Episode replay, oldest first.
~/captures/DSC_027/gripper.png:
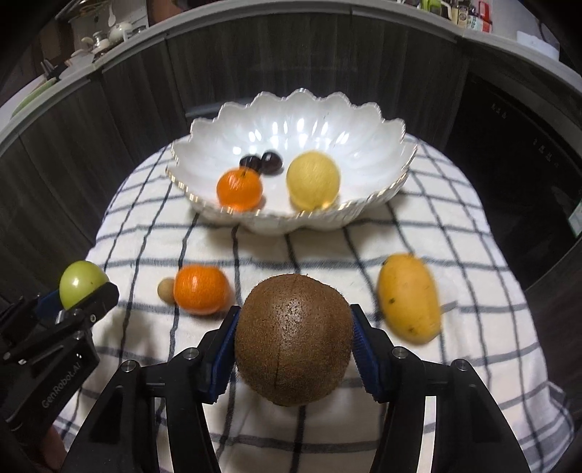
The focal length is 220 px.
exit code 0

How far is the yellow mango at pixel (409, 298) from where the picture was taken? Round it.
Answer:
15 cm
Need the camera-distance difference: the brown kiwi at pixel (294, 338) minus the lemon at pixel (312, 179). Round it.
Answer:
-11 cm
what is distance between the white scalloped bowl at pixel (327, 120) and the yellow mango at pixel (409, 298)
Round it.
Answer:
29 cm
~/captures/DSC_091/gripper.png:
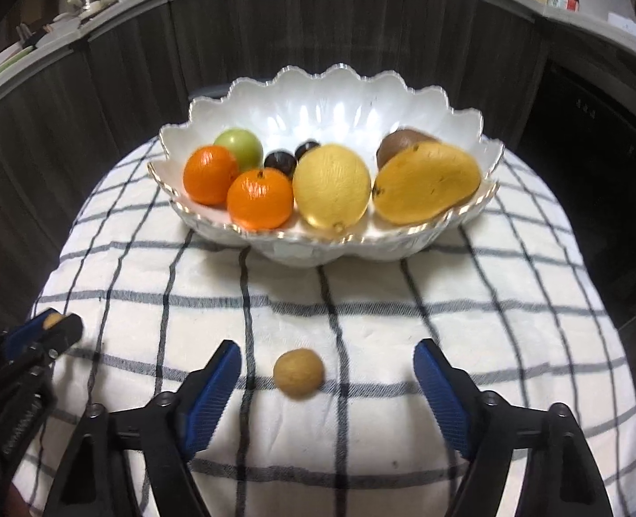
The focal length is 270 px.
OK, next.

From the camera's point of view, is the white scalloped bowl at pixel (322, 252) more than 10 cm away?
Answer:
yep
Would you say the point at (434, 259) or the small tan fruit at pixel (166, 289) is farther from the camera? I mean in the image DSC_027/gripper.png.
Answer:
the point at (434, 259)
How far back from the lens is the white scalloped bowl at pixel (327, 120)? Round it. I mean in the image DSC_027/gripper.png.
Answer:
31 cm
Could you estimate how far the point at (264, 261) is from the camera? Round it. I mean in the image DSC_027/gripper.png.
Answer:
21 cm
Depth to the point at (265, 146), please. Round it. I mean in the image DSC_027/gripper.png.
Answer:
31 cm
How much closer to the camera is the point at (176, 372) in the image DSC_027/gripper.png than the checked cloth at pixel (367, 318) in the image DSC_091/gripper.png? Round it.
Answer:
10 cm
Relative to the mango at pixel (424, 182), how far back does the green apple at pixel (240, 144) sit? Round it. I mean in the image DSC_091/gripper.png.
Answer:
5 cm
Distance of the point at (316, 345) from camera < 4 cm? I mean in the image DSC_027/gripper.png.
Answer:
nope
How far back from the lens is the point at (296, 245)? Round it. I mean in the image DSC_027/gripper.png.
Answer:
22 cm
